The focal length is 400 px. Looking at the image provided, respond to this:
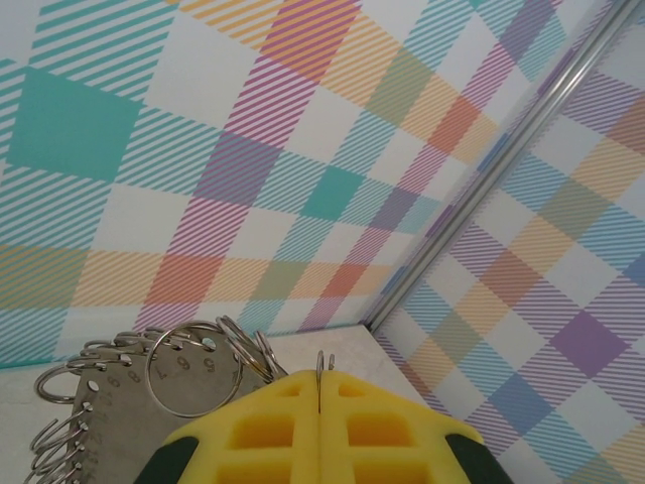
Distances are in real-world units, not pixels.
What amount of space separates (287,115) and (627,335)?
67.6cm

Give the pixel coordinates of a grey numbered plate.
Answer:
(122, 413)

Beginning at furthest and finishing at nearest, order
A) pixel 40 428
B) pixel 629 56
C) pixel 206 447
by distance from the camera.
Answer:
pixel 629 56, pixel 40 428, pixel 206 447

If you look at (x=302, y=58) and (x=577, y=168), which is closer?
(x=302, y=58)

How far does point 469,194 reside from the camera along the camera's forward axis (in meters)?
0.844

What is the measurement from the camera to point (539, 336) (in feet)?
2.496

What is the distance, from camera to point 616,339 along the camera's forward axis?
2.232ft

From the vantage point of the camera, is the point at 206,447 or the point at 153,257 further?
the point at 153,257

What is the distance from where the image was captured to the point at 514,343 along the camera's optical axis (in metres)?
0.789

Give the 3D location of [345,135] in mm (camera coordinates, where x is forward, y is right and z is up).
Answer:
(538, 39, 146)

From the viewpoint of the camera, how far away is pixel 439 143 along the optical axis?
0.677 metres

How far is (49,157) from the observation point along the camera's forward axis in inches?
13.77

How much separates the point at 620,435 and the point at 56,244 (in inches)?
35.00

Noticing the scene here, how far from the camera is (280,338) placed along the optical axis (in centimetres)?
74.9

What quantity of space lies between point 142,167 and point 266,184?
158 mm

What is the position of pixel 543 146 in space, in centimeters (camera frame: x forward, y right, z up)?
(77.7, 44.9, 19.1)

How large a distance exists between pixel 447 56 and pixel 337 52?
0.196 m

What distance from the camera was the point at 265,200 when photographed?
53.2 cm
